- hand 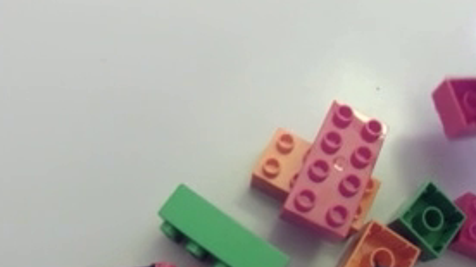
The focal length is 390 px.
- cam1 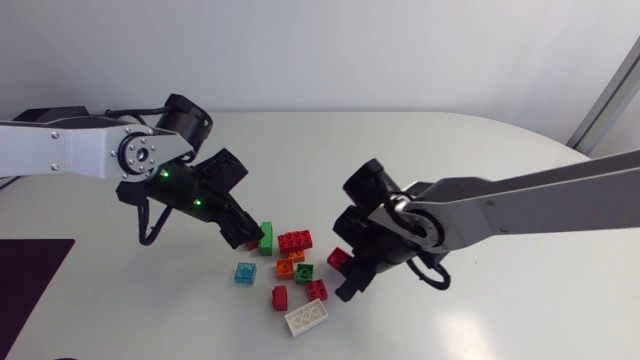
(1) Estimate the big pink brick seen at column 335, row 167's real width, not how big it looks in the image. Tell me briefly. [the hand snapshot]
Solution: Probably around 32 mm.
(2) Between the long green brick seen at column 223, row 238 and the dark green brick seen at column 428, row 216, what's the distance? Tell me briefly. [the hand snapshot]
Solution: Around 113 mm, point to point.
